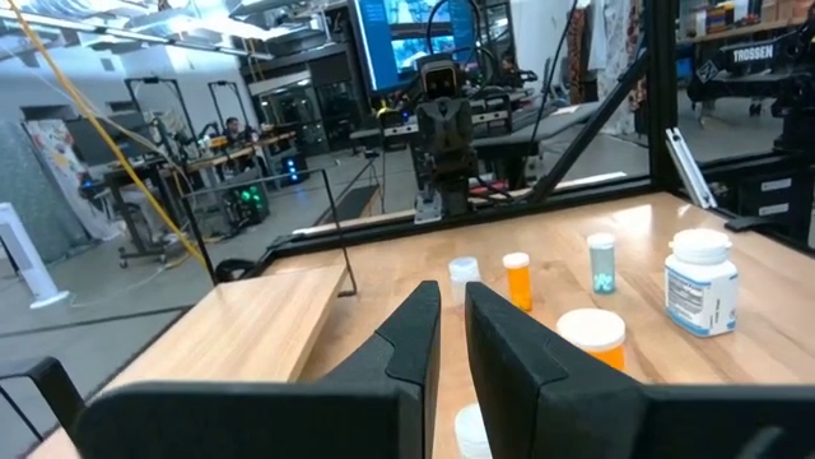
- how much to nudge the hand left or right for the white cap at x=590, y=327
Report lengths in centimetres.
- For the white cap at x=590, y=327: 11.5 centimetres to the right.
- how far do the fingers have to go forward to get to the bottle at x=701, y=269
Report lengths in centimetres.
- The bottle at x=701, y=269: 21.2 centimetres.
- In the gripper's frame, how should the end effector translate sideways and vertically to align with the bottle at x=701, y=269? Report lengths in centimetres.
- In the end effector's frame, pointing the fingers straight at the bottle at x=701, y=269 calls for a shift of 22.9 centimetres to the right and 8.8 centimetres down.
